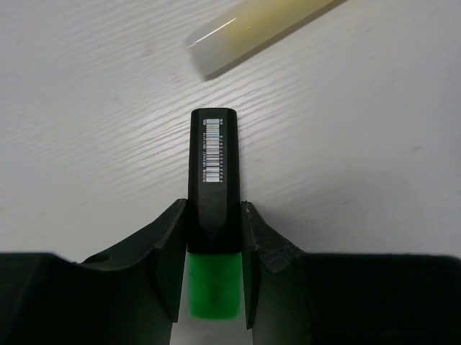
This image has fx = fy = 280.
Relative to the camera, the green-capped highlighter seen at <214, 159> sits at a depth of 14.3 cm.
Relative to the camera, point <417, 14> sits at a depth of 14.7 cm.
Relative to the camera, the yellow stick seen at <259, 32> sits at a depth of 14.2 cm.
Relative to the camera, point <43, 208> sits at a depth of 16.2 cm.
